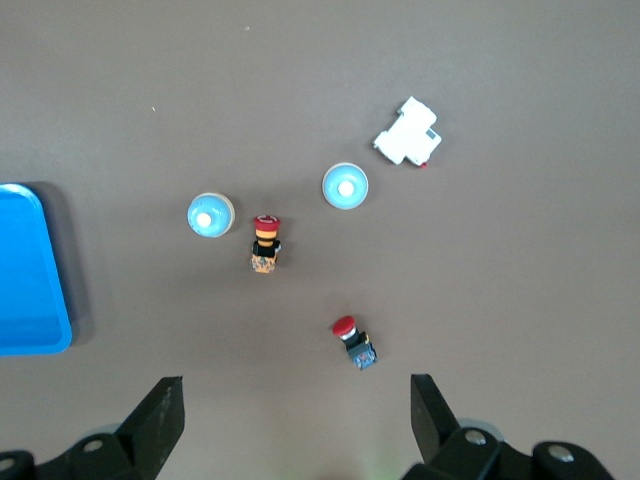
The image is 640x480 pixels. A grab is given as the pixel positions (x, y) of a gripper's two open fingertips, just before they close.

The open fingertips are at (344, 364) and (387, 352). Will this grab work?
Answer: Yes

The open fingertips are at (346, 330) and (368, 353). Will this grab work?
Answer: No

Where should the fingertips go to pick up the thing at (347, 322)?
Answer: [[339, 348], [372, 330]]

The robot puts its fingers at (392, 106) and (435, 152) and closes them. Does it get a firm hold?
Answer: Yes

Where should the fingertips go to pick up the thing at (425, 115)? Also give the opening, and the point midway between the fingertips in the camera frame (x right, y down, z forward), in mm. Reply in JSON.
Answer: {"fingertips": [[395, 166], [423, 102]], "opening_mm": 90, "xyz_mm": [116, -143, 518]}

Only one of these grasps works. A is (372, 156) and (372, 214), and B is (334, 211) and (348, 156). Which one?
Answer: B

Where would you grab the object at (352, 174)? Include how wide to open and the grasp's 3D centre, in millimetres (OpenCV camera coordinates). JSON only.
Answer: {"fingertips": [[316, 191], [373, 179]], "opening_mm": 81, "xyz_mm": [31, -78, 536]}

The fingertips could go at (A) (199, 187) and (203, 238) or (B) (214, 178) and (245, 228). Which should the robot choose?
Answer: A

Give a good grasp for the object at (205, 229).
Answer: [[198, 188], [229, 237]]

